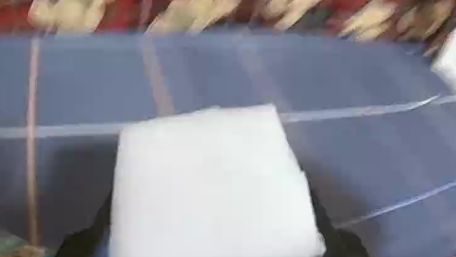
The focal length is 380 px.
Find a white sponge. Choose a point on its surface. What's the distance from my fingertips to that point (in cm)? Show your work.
Where the fingertips would meet: at (211, 202), depth ≈ 13.1 cm
White sponge: at (210, 192), depth ≈ 10.1 cm
Ahead = object depth - fingertip depth = 10.1 - 13.1 = -3.0 cm
Right of the fingertips ≈ 0.0 cm
Down from the fingertips ≈ -1.1 cm
Straight-line distance = √(ahead² + right² + down²) = √((-3.0)² + 0.0² + (-1.1)²) = 3.2 cm
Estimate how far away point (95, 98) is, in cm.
24.9
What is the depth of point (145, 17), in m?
0.32
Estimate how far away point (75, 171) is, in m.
0.20
